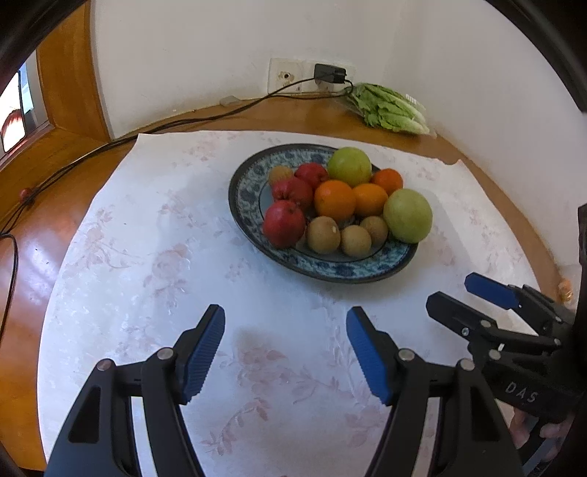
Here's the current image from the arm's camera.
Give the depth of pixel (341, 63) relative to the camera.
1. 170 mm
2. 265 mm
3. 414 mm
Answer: 3. 414 mm
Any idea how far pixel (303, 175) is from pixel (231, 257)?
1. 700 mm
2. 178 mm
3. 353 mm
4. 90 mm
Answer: 4. 90 mm
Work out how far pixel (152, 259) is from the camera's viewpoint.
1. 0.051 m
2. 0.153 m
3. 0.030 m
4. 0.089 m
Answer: 2. 0.153 m
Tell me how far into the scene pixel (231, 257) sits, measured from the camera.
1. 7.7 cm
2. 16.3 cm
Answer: 2. 16.3 cm
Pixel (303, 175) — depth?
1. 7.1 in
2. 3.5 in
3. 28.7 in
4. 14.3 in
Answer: 1. 7.1 in
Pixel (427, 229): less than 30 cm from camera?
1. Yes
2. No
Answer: 1. Yes
